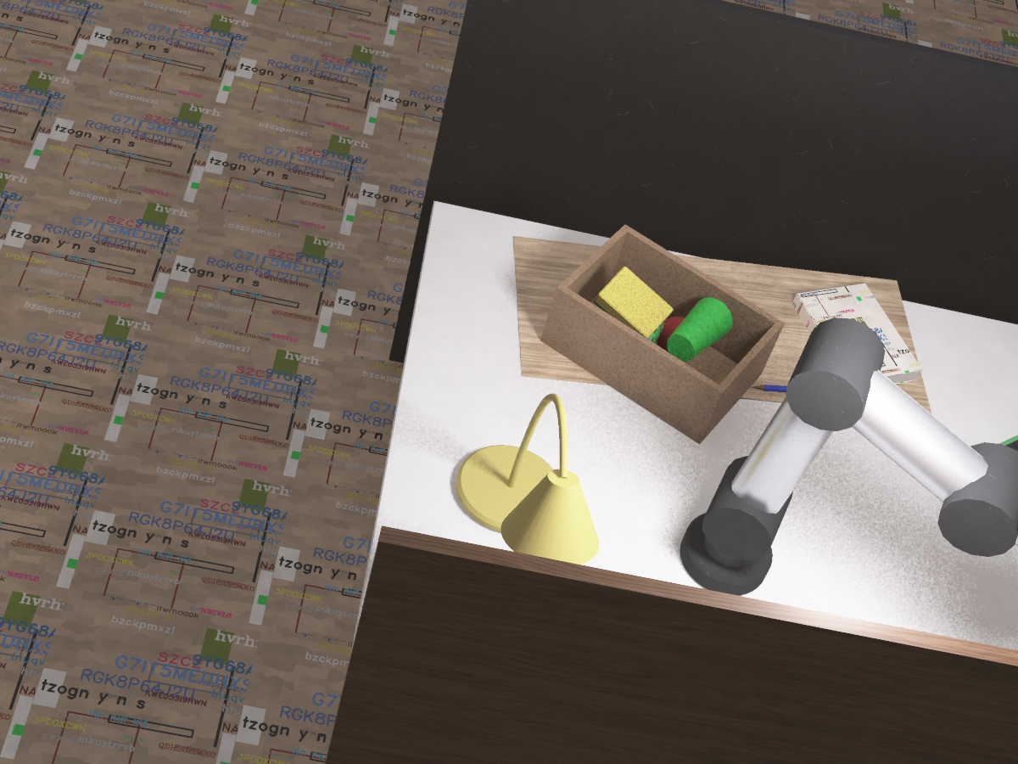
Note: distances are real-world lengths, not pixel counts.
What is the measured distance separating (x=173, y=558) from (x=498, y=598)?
1.604m

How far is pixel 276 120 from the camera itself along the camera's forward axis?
4.150 meters

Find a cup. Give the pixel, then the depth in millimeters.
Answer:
(700, 328), 2674 millimeters

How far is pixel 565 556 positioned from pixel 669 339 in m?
0.592

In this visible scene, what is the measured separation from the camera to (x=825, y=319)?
2.884m

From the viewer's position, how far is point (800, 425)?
226.3 cm

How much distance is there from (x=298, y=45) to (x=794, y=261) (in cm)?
154.8

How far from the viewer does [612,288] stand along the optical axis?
2682mm

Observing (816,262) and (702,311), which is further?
(816,262)

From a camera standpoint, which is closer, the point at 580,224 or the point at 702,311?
the point at 702,311

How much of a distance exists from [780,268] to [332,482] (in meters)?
1.021

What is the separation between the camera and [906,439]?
2201mm

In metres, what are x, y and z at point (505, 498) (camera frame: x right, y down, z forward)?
(-0.005, 0.167, 2.518)

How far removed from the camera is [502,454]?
2.571 meters

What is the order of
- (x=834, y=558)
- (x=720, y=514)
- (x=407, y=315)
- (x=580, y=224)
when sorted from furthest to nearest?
(x=407, y=315) > (x=580, y=224) > (x=834, y=558) > (x=720, y=514)

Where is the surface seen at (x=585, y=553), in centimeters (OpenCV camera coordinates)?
(9.6, 21.4, 219.8)

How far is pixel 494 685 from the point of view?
1922mm

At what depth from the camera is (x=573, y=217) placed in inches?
132.96
